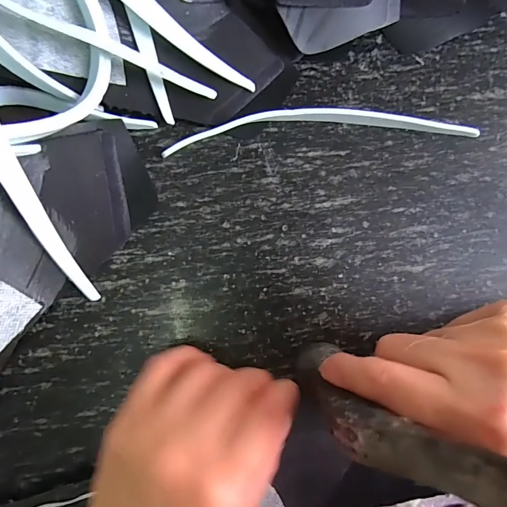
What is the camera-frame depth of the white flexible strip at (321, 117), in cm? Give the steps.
Edges: (165, 150), (479, 131)
Physical span parallel to the image plane: about 21.1 cm
Span in the image = sqrt((479 - 165)^2 + (150 - 131)^2) = 315 px
Focal length: about 360 px
Depth = focal length * physical span / span in the image = 360 * 21.1 / 315 = 24.1 cm
